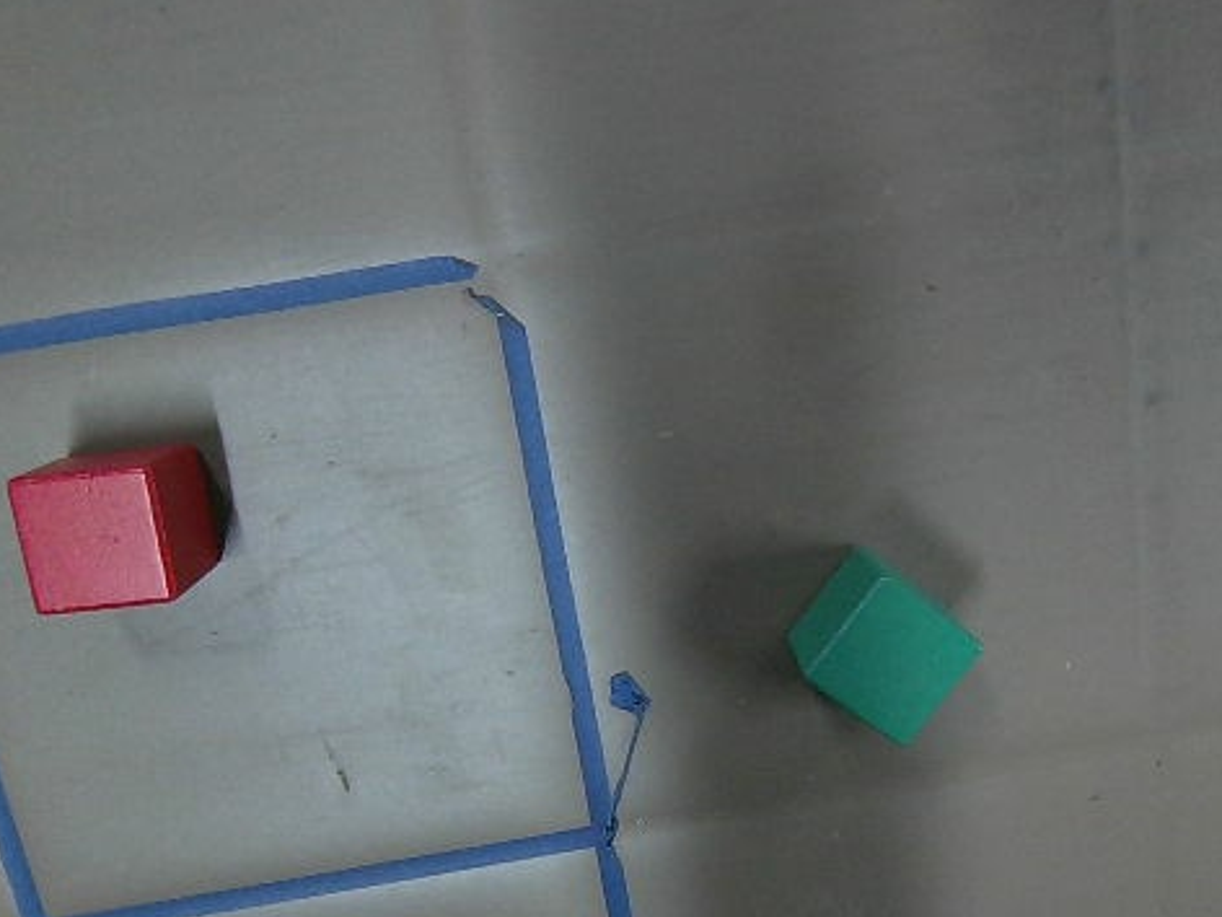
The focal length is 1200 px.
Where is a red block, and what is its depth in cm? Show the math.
Pixel: (115, 527)
Endpoints: (102, 454), (132, 603)
Size in pixels = sqrt((132 - 102)^2 + (603 - 454)^2) = 152 px
Real size ≈ 5.3 cm
Distance from the camera = focal length * real size / size in pixels = 1200 * 5.3 / 152 = 41.8 cm
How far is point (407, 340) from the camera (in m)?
0.45
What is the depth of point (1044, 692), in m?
0.51
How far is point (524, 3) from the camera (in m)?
0.42
